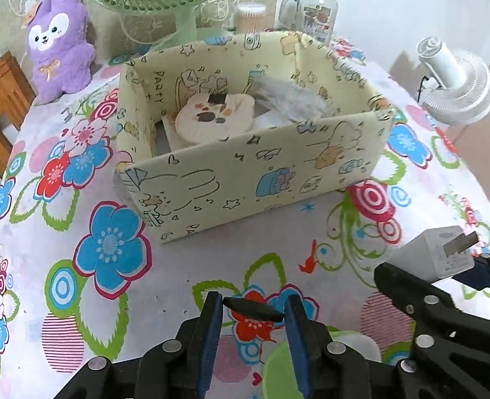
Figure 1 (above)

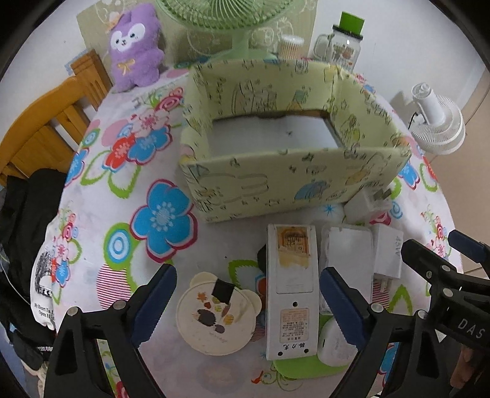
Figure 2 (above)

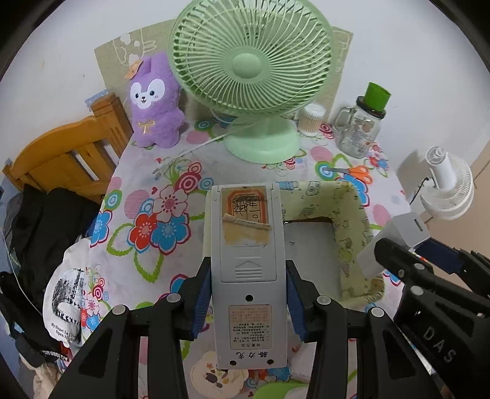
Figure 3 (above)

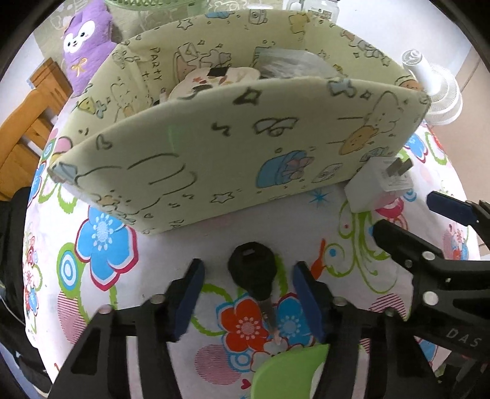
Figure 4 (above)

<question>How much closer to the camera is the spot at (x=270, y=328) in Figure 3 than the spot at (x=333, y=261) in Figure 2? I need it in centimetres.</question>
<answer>5.9</answer>
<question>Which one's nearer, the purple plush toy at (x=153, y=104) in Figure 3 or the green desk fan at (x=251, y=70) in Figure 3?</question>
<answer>green desk fan</answer>
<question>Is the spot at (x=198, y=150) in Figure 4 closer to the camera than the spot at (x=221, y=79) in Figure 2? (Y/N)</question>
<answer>Y</answer>
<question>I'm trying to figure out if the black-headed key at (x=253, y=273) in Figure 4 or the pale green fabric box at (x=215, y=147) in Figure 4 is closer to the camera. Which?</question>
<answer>pale green fabric box</answer>
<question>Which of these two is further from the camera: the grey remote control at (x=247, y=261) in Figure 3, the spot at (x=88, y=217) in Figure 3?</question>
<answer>spot at (x=88, y=217) in Figure 3</answer>
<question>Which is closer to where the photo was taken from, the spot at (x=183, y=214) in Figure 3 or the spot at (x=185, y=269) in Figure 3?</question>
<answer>spot at (x=185, y=269) in Figure 3</answer>
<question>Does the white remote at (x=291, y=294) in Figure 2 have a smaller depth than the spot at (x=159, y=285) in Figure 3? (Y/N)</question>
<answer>Y</answer>
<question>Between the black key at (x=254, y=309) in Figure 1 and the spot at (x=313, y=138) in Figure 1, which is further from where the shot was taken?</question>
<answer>spot at (x=313, y=138) in Figure 1</answer>
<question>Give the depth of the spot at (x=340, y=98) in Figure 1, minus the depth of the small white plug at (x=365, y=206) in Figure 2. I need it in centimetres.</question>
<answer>5.2</answer>
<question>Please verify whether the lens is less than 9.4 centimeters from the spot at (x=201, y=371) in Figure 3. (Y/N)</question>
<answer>N</answer>
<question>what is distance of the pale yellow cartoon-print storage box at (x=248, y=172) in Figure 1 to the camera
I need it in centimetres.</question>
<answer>15.9</answer>
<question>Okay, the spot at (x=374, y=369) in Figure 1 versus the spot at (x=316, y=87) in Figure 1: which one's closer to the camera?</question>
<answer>spot at (x=374, y=369) in Figure 1</answer>
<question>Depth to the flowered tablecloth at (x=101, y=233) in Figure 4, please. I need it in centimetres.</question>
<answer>13.2</answer>
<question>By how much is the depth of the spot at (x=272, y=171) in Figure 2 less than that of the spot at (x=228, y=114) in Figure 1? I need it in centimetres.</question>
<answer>11.3</answer>
